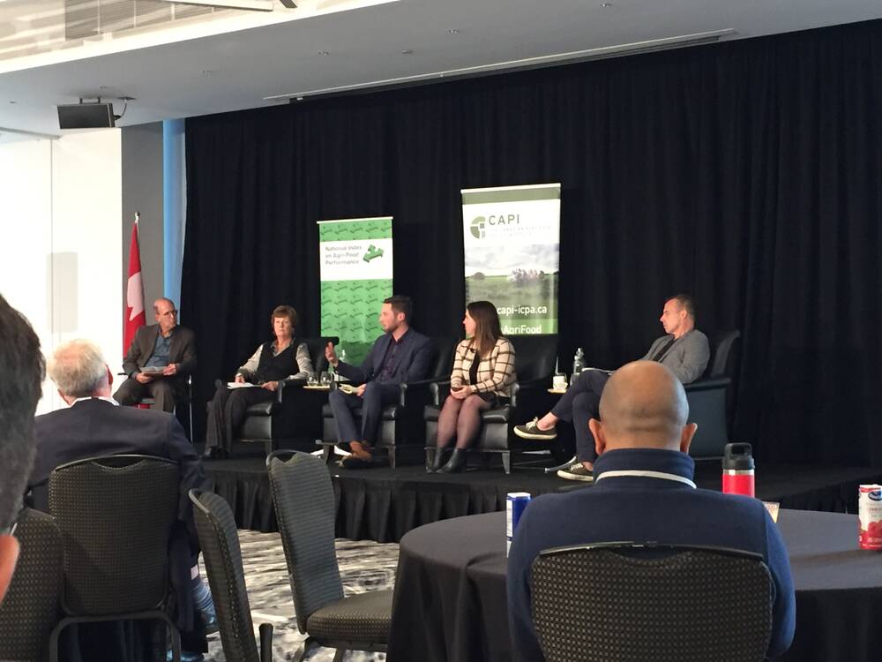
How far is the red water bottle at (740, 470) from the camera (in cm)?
280.3
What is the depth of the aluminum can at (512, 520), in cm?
254.1
